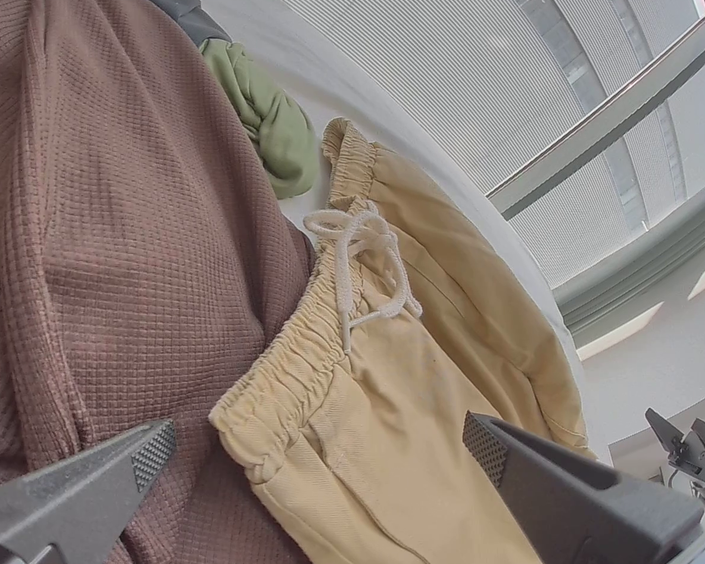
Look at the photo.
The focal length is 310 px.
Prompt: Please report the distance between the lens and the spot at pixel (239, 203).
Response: 135 mm from the camera.

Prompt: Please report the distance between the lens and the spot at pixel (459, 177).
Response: 960 mm from the camera.

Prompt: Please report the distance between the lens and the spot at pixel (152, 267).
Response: 80 mm from the camera.

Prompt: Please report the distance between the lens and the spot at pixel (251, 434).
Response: 88 mm from the camera.

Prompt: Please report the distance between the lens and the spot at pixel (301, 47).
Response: 469 mm from the camera.

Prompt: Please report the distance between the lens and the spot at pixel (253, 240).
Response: 133 mm from the camera.

